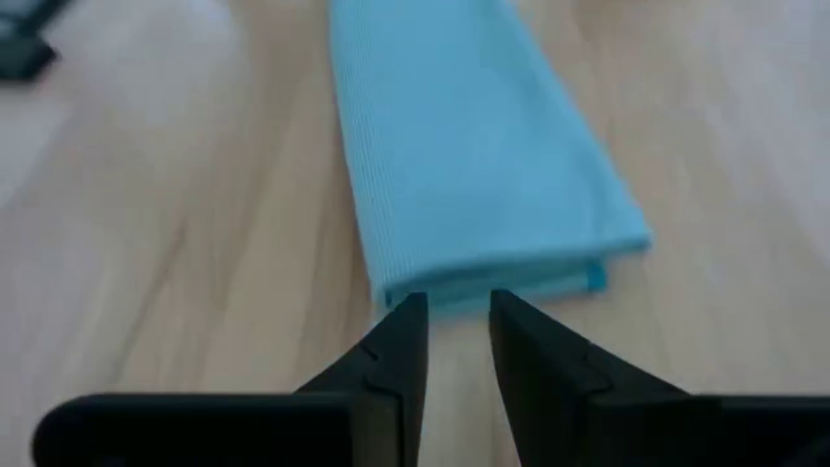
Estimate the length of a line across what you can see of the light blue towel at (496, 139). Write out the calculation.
Real size ≈ 9.1 cm
Opposite edges: (348, 164), (585, 125)
Size in pixels = sqrt((585 - 348)^2 + (164 - 125)^2) = 240 px
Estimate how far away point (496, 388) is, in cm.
12.3
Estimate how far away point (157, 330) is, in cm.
13.1
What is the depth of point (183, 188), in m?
0.16
